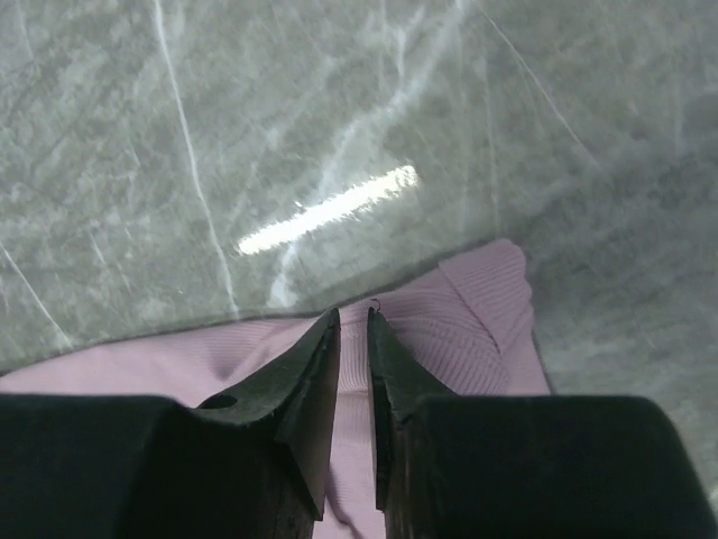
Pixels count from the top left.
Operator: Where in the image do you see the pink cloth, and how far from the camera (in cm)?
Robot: (x=471, y=326), 15.3 cm
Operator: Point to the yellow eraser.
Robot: can't see any yellow eraser
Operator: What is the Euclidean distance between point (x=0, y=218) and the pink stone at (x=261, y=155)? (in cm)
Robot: not in view
